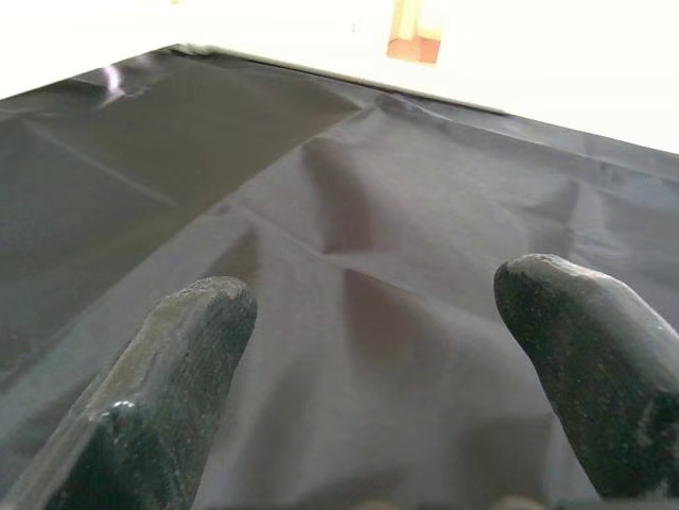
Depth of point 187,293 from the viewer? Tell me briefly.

The distance from the camera to point 187,293 is 8.4 cm.

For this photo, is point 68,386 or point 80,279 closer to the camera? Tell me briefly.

Looking at point 68,386 and point 80,279, what sits nearer the lens is point 68,386.

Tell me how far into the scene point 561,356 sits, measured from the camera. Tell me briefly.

Point 561,356 appears at a camera distance of 7.7 cm.

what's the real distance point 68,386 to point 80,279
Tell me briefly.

The estimated distance from point 80,279 to point 68,386 is 6.7 cm.

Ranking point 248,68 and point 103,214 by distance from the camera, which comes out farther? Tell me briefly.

Between point 248,68 and point 103,214, the greater distance from the camera belongs to point 248,68.

